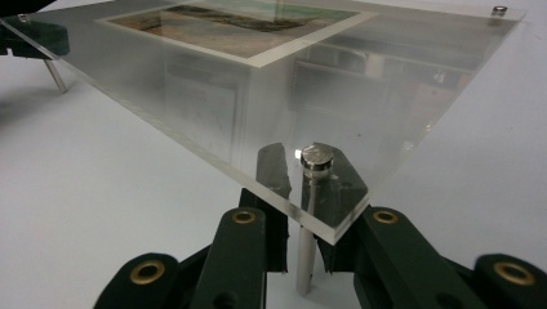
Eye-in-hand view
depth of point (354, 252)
3.0 inches

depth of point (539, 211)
4.4 inches

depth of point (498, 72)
6.6 inches

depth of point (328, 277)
4.4 inches

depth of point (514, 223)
4.4 inches

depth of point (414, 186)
5.1 inches

